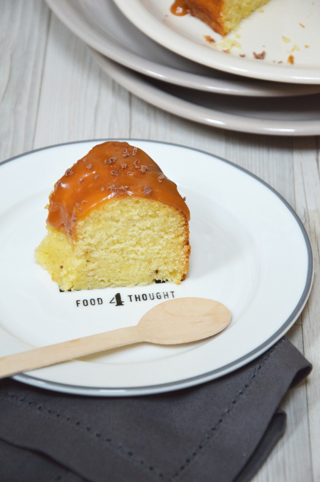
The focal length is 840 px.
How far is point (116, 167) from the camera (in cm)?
47.9
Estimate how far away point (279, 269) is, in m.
0.484
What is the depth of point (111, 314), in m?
0.470
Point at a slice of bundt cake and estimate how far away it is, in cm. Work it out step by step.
Pixel: (115, 222)
Opposite edges: (36, 258), (178, 193)
Span in the image = √((178 − 36)² + (258 − 193)²) = 156 px
Physical span ≈ 9.0 cm
Depth = focal length × physical span ÷ span in the image = 840 × 9.0 ÷ 156 = 48.5 cm
